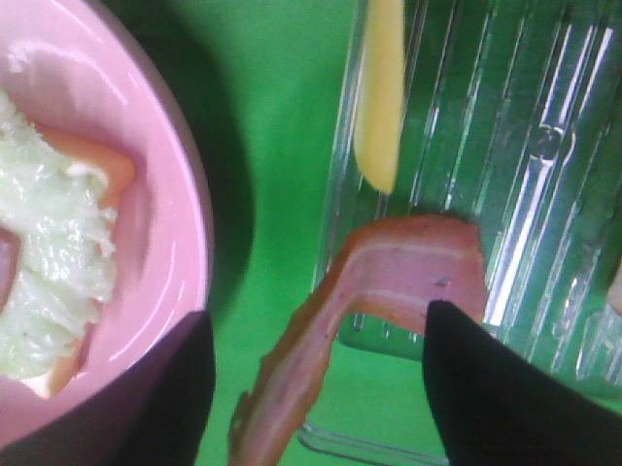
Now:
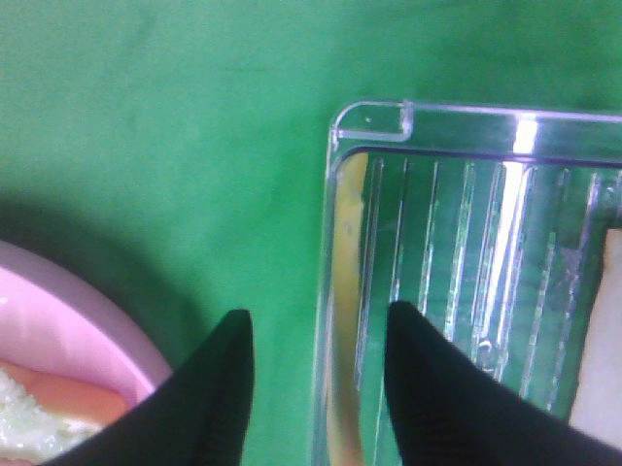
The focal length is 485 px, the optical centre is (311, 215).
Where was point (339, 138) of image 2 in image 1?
out of view
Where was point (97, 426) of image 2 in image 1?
[101, 173]
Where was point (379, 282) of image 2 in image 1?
[430, 36]
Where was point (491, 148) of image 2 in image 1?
out of view
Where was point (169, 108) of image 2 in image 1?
out of view
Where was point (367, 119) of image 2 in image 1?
out of view
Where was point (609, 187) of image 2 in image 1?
out of view
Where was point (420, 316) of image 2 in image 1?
on the gripper
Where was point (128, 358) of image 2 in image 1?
[133, 67]
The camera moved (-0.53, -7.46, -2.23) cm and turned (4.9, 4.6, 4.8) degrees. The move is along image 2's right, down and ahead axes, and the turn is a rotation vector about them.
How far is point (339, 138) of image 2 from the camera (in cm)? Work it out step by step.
In image 1: out of view, so can't triangulate
Depth by eye ≈ 17.9 cm
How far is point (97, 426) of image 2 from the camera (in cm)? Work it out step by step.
In image 1: (101, 173)
Lens distortion: small
Without the rotation = (101, 173) rotated by (-4.9, -4.6, -4.8) degrees = (52, 234)
Parallax in y = 234 - 426 = -192 px
Pixels from centre = 234 - 215 = 19 px
Depth = (focal length × move down - pixels from centre × move ahead) / parallax = (485 × (-7.46) - 19 × (-2.23)) / (-192) = (-3618.1 - (-42.37)) / (-192) = -3575.73 / (-192) = 18.6 cm
